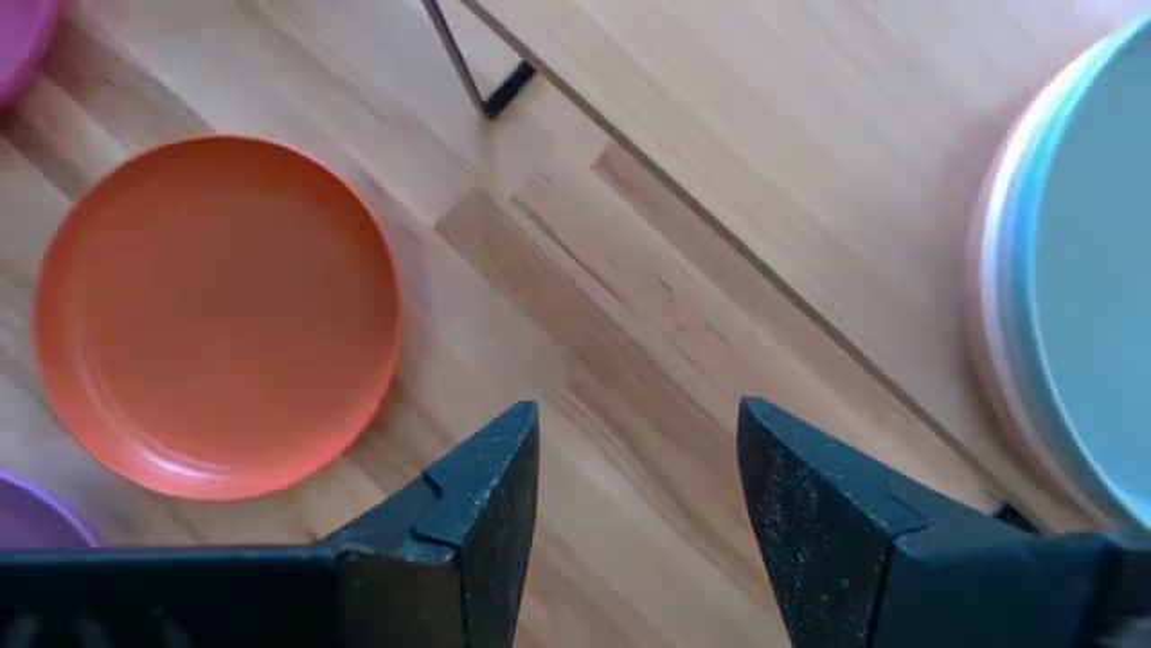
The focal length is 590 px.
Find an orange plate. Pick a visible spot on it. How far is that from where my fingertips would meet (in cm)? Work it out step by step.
Where the fingertips would meet: at (643, 423), depth ≈ 10.9 cm
Orange plate: at (218, 294), depth ≈ 33.7 cm
Forward = object depth − fingertip depth = 33.7 − 10.9 = 22.8 cm
Right of the fingertips ≈ -22.5 cm
Down from the fingertips ≈ -3.5 cm
Straight-line distance = √(forward² + right² + down²) = √(22.8² + (-22.5)² + (-3.5)²) = 32.2 cm
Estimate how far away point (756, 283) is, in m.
0.35
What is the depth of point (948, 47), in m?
0.21
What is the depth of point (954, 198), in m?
0.20
